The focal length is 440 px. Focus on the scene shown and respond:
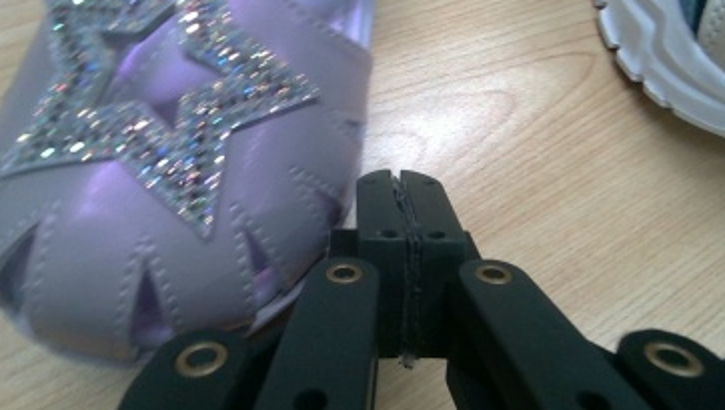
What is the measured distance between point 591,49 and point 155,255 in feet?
0.518

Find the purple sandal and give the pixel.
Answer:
(159,145)

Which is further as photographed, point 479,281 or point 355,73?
point 355,73

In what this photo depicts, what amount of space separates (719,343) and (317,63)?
141 millimetres

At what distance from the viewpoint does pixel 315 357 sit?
57 mm

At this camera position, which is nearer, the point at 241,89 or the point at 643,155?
the point at 241,89

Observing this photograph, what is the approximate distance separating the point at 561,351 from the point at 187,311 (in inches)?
2.44

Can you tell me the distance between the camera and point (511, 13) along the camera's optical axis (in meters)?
0.155

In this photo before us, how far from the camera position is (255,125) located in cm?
8.5

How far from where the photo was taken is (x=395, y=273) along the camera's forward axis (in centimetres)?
8.0

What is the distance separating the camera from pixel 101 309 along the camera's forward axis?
7.4 centimetres

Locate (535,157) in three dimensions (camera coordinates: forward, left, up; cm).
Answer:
(13.7, -5.5, 1.5)

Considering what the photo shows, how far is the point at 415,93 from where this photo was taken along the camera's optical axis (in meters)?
0.137

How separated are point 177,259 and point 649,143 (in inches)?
5.97

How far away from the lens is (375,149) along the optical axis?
12.8cm

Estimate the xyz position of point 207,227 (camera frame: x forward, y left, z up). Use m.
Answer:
(0.079, 0.028, -0.004)

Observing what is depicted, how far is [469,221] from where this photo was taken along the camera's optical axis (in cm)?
12.5
